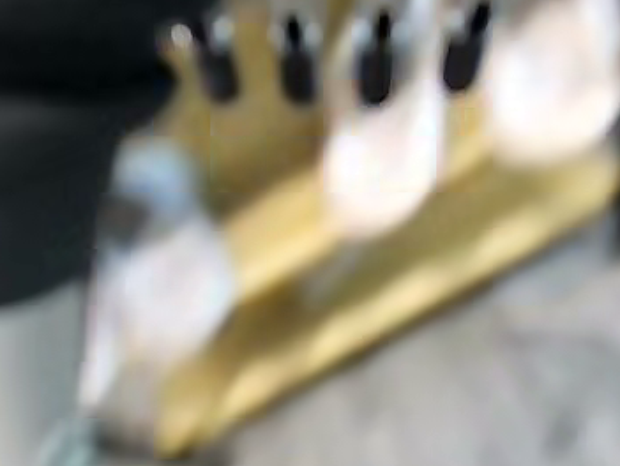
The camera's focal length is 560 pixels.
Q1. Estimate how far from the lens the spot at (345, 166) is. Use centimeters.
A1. 43.4

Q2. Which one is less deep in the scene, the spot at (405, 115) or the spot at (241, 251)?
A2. spot at (405, 115)

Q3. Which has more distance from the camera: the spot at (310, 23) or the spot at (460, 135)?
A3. spot at (460, 135)

